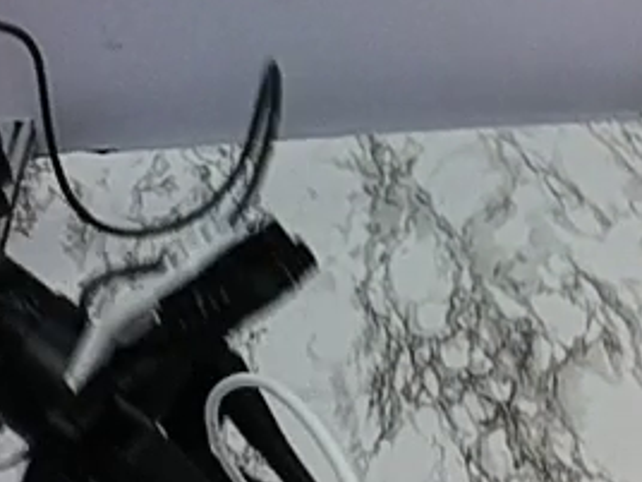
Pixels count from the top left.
Find the depth of point x=97, y=358. [cm] 28.7 cm or so.
Give the depth of point x=132, y=70 relative to the camera. [cm] 83.2 cm or so.
point x=264, y=147 further than 100 cm from cam no
Where along the depth axis is point x=523, y=284, counting from the camera, in cm? I'd estimate 67.1 cm.
Tell me which of point x=535, y=123 and point x=501, y=411 sits nearer to the lens. Looks like point x=501, y=411.
For this image, determine the depth of point x=257, y=104. [cm] Close to 87.2 cm.
